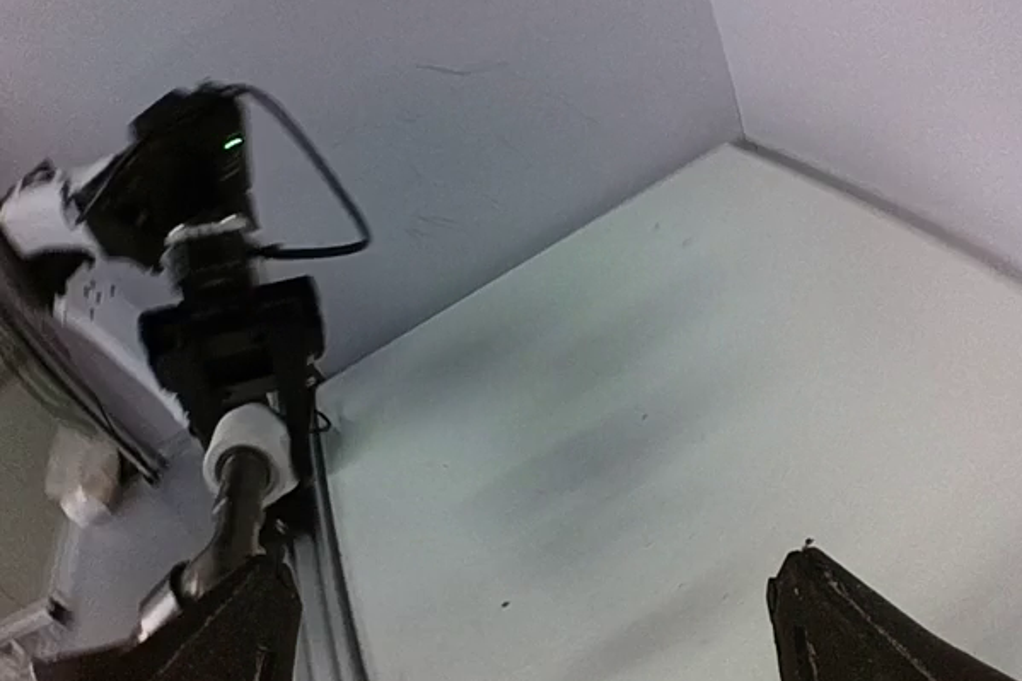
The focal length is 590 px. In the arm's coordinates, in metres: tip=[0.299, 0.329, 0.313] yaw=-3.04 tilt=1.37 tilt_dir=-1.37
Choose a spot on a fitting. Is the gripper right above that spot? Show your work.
Fitting: pixel (253, 441)
Spot straight below the gripper: below the image
Offset right in the image ≈ -0.160 m
Offset up in the image ≈ 0.105 m
Image right, in the arm's axes = (cos(yaw), sin(yaw)) = (cos(-3.04), sin(-3.04)) = (-0.995, -0.101)
Image up, in the arm's axes = (-sin(yaw), cos(yaw)) = (0.101, -0.995)
Move = offset right × image right + offset up × image up = -0.160 × (-0.995, -0.101) + 0.105 × (0.101, -0.995) = (0.170, -0.088) m
New position = tip + move = (0.299, 0.329) + (0.170, -0.088) = (0.469, 0.241) m
Length of the move = √(0.170² + (-0.088)²) = 0.191 m
Lined up (within 0.02 m)? 0.191 ≥ 0.02, so no
